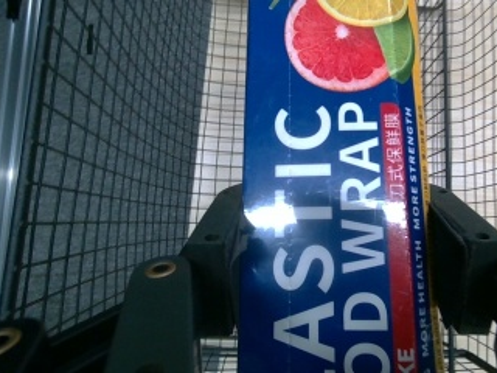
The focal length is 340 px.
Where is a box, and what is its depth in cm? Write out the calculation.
Position in the image: (337, 311)
Opposite edges: (244, 186), (426, 186)
Size in the image = 426 - 244 = 182 px
Physical size ≈ 4.5 cm
Depth = focal length * physical size / size in the image = 340 * 4.5 / 182 = 8.4 cm
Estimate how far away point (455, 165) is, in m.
0.359
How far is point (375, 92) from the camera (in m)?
0.088
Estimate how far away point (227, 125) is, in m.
0.345
